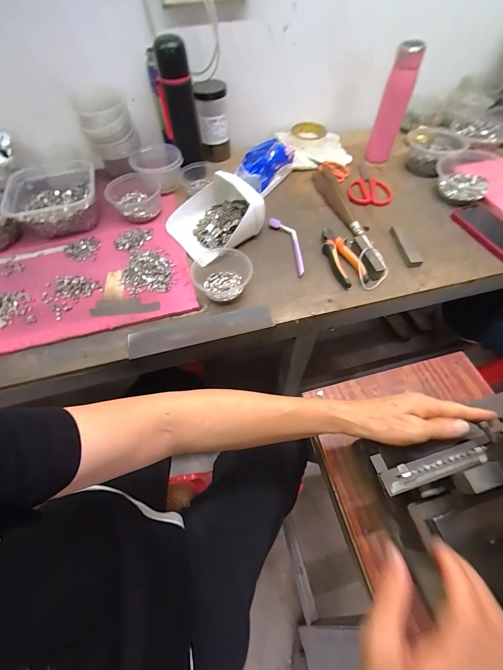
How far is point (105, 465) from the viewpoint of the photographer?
257 millimetres

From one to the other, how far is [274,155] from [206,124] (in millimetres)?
195

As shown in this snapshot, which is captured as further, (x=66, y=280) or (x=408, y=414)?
(x=66, y=280)

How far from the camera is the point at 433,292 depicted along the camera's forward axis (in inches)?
20.50

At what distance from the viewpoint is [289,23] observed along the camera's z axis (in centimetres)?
64.4

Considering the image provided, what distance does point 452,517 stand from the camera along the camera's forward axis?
284mm

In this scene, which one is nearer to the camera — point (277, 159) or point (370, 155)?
point (277, 159)

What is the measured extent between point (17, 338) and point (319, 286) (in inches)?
21.19

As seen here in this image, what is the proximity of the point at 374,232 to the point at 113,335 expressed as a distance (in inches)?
22.34

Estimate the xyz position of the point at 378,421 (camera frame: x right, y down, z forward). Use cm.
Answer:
(13.3, 9.1, 28.9)

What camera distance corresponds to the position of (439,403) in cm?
29.7

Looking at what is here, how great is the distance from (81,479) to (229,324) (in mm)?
300

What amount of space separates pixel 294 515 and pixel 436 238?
3.119ft

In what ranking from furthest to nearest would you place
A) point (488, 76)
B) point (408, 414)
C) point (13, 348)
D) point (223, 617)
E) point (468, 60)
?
point (468, 60) > point (488, 76) > point (13, 348) > point (223, 617) > point (408, 414)

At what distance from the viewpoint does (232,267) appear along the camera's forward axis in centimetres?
52.3

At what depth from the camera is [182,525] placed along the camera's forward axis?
43.6 centimetres

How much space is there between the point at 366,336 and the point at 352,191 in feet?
2.37

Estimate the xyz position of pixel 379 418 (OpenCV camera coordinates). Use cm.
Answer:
(13.5, 8.8, 29.1)

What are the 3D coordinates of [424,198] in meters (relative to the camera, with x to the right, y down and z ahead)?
(0.403, -0.320, 0.643)

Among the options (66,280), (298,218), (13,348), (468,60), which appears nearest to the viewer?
(13,348)

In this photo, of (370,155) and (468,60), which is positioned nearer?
(370,155)

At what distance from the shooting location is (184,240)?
1.888 ft

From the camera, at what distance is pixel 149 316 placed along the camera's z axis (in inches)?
19.20
